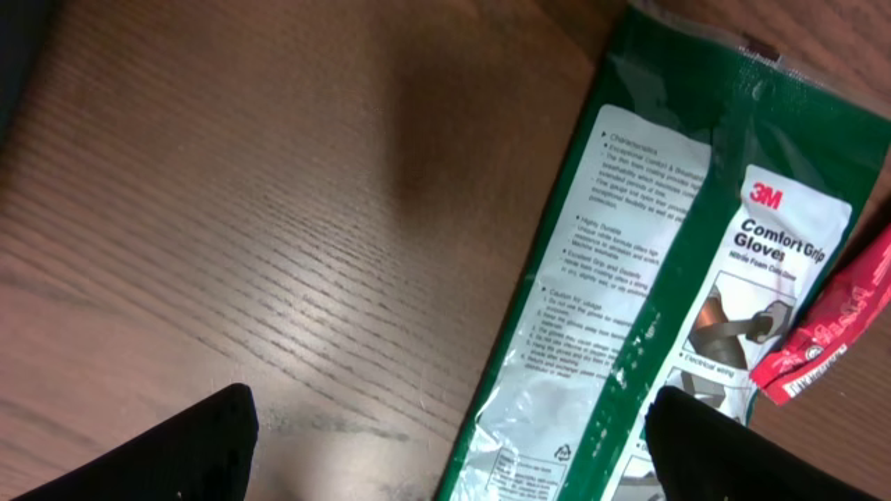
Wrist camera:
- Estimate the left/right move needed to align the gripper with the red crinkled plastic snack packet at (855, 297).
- Right 18.3cm.
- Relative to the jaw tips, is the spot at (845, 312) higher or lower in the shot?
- Higher.
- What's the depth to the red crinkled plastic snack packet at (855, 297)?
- 20.1cm.
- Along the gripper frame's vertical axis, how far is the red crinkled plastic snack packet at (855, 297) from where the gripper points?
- Down 3.5cm.
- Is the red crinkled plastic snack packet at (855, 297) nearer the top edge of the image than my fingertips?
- Yes.
